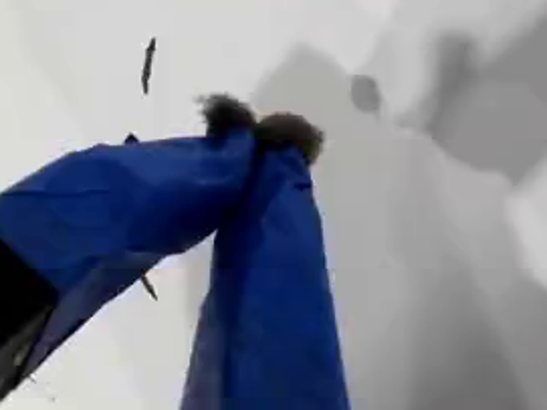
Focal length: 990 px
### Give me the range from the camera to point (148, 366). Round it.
roughly 22cm

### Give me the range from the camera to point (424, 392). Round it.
roughly 19cm

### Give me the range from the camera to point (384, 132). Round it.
roughly 19cm

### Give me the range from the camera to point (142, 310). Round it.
roughly 22cm

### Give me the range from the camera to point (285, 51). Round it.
roughly 20cm

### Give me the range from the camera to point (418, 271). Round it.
roughly 19cm

